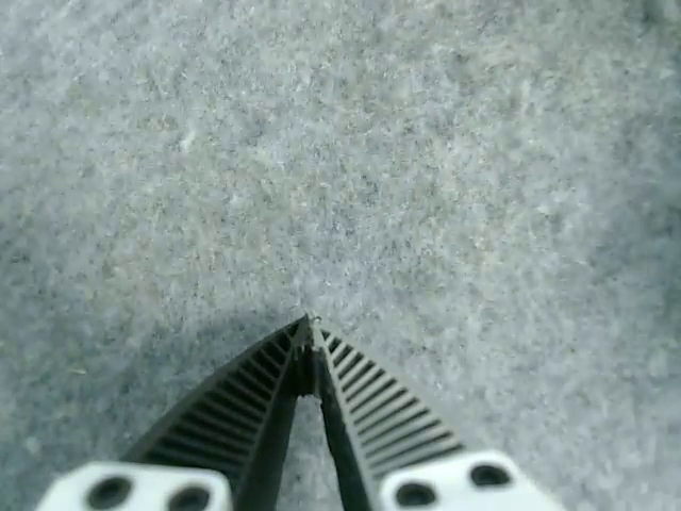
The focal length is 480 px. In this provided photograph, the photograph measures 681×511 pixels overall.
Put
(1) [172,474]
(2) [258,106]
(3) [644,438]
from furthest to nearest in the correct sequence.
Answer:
(2) [258,106] → (3) [644,438] → (1) [172,474]

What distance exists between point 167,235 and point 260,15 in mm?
75

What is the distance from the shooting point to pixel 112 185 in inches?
5.97

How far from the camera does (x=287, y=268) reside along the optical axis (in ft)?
0.462

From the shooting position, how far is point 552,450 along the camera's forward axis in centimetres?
12.6

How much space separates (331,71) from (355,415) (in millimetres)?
103

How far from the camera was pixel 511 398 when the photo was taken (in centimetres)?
12.9

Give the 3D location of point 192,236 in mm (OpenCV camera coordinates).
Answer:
(-45, -6, 146)

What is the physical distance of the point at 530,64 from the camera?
0.139m

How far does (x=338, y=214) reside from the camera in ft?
0.462

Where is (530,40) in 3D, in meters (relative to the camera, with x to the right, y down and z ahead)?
(0.055, -0.063, 0.140)

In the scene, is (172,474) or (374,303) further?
(374,303)

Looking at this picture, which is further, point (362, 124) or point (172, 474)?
point (362, 124)

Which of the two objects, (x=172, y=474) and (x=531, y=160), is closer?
(x=172, y=474)

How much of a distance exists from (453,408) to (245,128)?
0.102 m

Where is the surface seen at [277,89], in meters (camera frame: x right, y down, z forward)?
(-0.020, -0.051, 0.148)

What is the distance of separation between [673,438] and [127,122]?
0.180 meters

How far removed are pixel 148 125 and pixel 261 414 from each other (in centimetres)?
10.4

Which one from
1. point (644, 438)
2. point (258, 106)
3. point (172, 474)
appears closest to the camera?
point (172, 474)

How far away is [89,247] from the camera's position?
0.493 ft

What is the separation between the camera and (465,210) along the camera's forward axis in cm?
13.6

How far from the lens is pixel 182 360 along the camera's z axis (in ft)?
0.466

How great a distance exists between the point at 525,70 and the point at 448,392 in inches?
3.69
